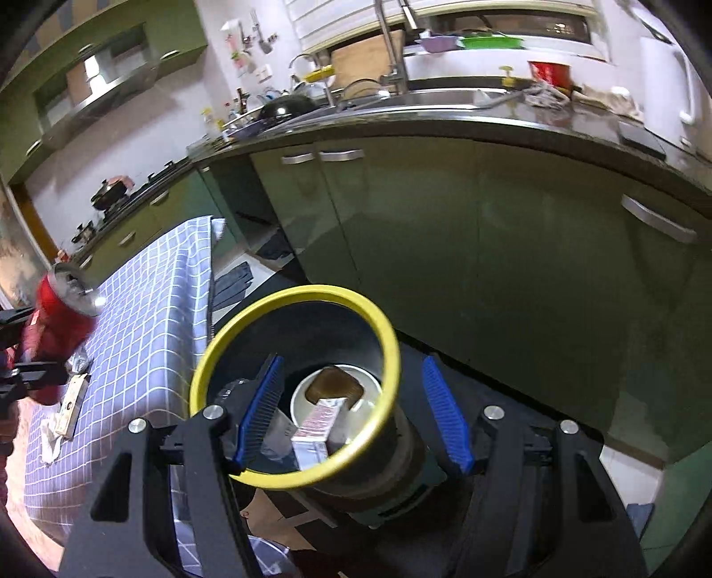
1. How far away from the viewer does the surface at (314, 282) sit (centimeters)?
124.3
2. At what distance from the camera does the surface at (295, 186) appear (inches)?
31.2
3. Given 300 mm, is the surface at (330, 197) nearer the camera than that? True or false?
False.
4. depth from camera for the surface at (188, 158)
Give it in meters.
1.697
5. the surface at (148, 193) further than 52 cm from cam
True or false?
True.
